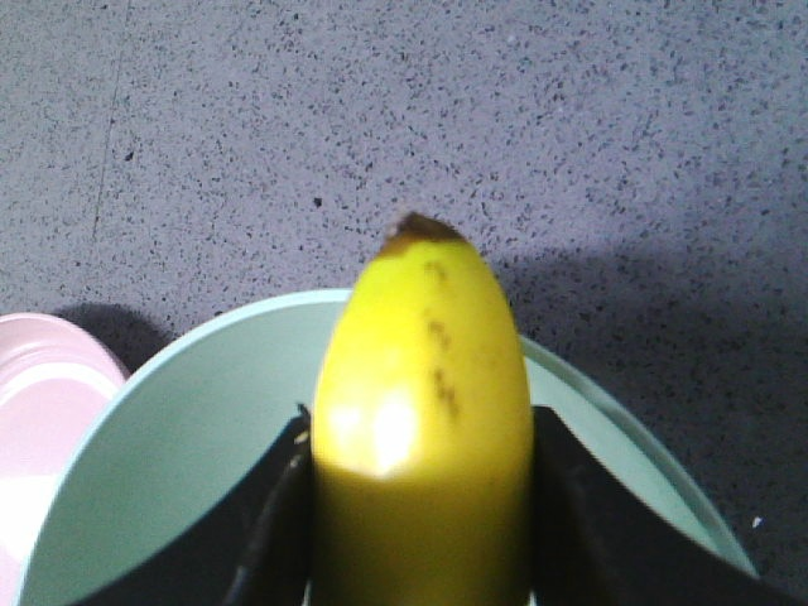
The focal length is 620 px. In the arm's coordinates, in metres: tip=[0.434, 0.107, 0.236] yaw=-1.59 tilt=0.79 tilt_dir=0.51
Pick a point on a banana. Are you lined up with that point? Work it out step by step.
Banana: at (422, 417)
Where the gripper would land if lowered vertically: (412, 457)
Error right in the image: about 0.016 m
Error up in the image: about 0.004 m
Image right, in the arm's axes = (cos(yaw), sin(yaw)) = (cos(-1.59), sin(-1.59)) = (-0.019, -1.000)
Image up, in the arm's axes = (-sin(yaw), cos(yaw)) = (1.000, -0.019)
Move = error right * image right + error up * image up = 0.016 * (-0.019, -1.000) + 0.004 * (1.000, -0.019) = (0.004, -0.016) m
New position = tip + move = (0.434, 0.107) + (0.004, -0.016) = (0.438, 0.091) m
Length of the move = sqrt(0.004^2 + (-0.016)^2) = 0.016 m
Lined up (within 0.02 m)? 0.016 < 0.02, so yes
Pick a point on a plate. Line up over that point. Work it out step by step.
Plate: at (59, 378)
Where the gripper would land if lowered vertically: (412, 457)
Error right in the image: about -0.247 m
Error up in the image: about 0.052 m
Image right, in the arm's axes = (cos(yaw), sin(yaw)) = (cos(-1.59), sin(-1.59)) = (-0.019, -1.000)
Image up, in the arm's axes = (-sin(yaw), cos(yaw)) = (1.000, -0.019)
Move = error right * image right + error up * image up = -0.247 * (-0.019, -1.000) + 0.052 * (1.000, -0.019) = (0.057, 0.246) m
New position = tip + move = (0.434, 0.107) + (0.057, 0.246) = (0.491, 0.353) m
Length of the move = sqrt(0.057^2 + 0.246^2) = 0.253 m
Lined up already (within 0.02 m)? 0.253 >= 0.02, so no
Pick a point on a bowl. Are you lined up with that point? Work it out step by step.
Bowl: at (195, 417)
Where the gripper would land if lowered vertically: (412, 457)
Error right in the image: about -0.096 m
Error up in the image: about 0.017 m
Image right, in the arm's axes = (cos(yaw), sin(yaw)) = (cos(-1.59), sin(-1.59)) = (-0.019, -1.000)
Image up, in the arm's axes = (-sin(yaw), cos(yaw)) = (1.000, -0.019)
Move = error right * image right + error up * image up = -0.096 * (-0.019, -1.000) + 0.017 * (1.000, -0.019) = (0.019, 0.096) m
New position = tip + move = (0.434, 0.107) + (0.019, 0.096) = (0.453, 0.203) m
Length of the move = sqrt(0.019^2 + 0.096^2) = 0.098 m
Lined up (within 0.02 m)? 0.098 >= 0.02, so no
